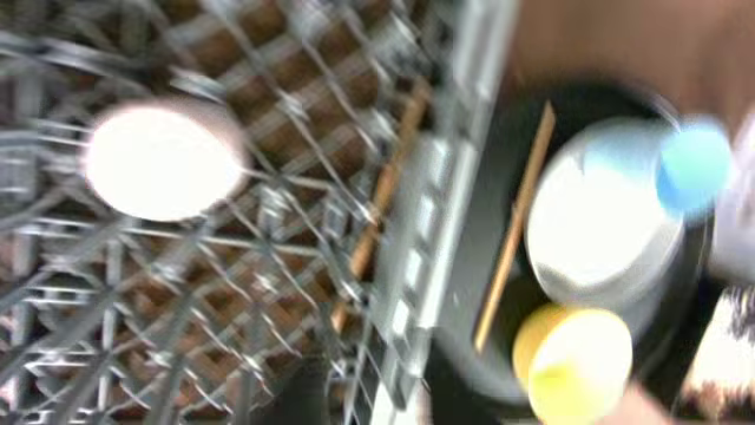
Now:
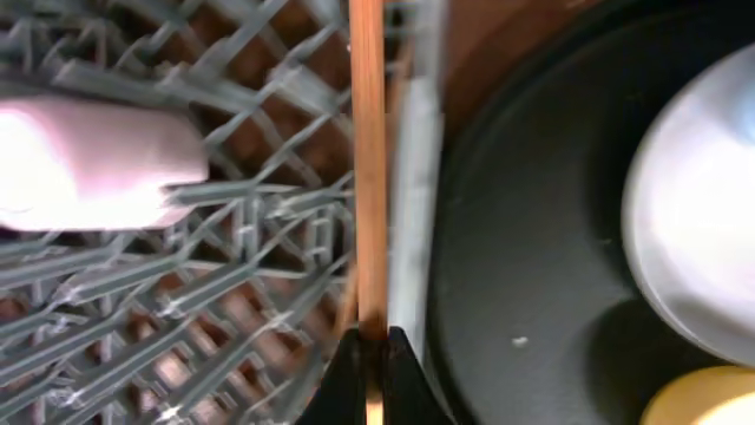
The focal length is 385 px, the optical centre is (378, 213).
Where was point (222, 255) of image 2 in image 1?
[243, 233]
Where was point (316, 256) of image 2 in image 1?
[330, 235]
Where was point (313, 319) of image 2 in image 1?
[313, 287]
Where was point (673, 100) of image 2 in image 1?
[559, 151]
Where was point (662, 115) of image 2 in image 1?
[553, 159]
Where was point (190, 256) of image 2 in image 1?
[213, 235]
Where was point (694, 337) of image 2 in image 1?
[548, 291]
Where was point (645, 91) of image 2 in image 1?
[547, 143]
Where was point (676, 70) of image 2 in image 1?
[564, 133]
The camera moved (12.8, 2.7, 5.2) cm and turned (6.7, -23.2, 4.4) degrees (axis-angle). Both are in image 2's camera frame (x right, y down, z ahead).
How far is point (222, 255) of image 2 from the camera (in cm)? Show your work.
In image 1: (243, 233)
Lens distortion: small
With the camera's turn undone = (243, 233) rotated by (-6.7, 23.2, -4.4) degrees = (407, 281)
Disparity in x = 407 − 222 = 185 px
Pixels from centre = 407 − 378 = 29 px
Depth = (focal length × move right − pixels from centre × move ahead) ÷ disparity = (385 × 12.8 − 29 × 5.2) ÷ 185 = (4928 − 150.8) ÷ 185 = 4777.2 ÷ 185 = 25.8 cm
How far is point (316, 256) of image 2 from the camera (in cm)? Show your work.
In image 1: (330, 235)
Lens distortion: small
With the camera's turn undone = (330, 235) rotated by (-6.7, 23.2, -4.4) degrees = (493, 280)
Disparity in x = 493 − 316 = 177 px
Pixels from centre = 493 − 378 = 115 px
Depth = (focal length × move right − pixels from centre × move ahead) ÷ disparity = (385 × 12.8 − 115 × 5.2) ÷ 177 = (4928 − 598) ÷ 177 = 4330 ÷ 177 = 24.5 cm
